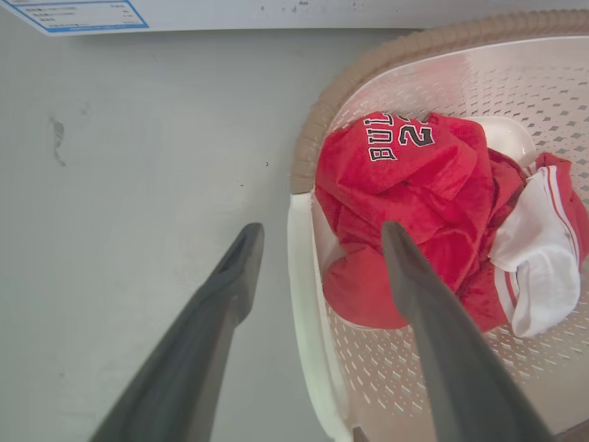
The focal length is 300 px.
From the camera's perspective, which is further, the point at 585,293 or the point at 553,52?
the point at 585,293

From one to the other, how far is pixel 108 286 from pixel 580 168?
0.472 metres

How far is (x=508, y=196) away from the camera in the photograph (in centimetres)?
24.5

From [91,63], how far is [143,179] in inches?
4.62

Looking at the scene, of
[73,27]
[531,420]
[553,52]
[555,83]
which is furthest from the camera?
[73,27]

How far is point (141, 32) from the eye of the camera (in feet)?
0.941

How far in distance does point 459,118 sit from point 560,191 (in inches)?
4.57

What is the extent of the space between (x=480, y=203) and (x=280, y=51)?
0.233 m

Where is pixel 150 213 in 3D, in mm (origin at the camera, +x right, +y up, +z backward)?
(-137, 8, -305)

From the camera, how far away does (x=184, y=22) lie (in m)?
0.242

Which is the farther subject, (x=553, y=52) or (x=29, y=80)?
(x=29, y=80)

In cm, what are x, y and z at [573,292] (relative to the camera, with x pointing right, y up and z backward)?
(21.0, -5.5, -20.0)

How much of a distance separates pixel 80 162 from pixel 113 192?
4.1 centimetres

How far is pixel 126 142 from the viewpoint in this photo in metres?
0.298

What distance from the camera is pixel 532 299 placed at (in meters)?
0.213

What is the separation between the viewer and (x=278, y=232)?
11.89 inches

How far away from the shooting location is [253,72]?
0.960 feet

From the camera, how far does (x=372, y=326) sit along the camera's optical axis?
9.79 inches

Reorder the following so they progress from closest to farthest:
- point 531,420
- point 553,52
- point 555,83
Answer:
point 531,420, point 553,52, point 555,83

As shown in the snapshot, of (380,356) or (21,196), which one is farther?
(21,196)

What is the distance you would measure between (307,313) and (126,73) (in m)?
0.287

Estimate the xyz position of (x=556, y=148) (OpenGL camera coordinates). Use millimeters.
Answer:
(261, 72, -264)

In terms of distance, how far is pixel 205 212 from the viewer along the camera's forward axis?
305 mm
